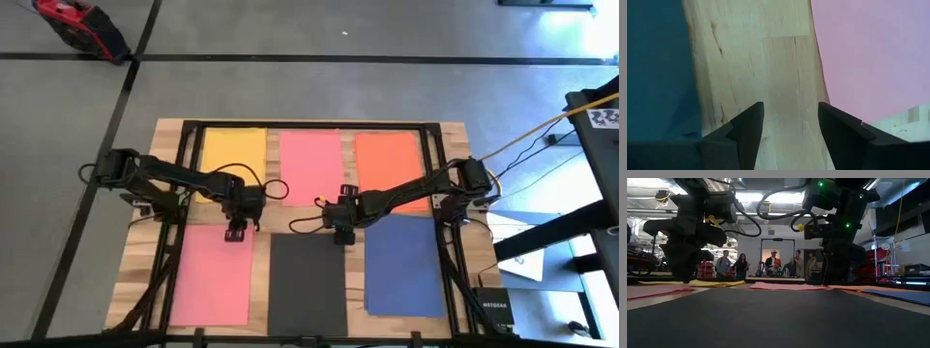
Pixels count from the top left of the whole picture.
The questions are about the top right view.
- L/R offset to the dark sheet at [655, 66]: left by 9.0 cm
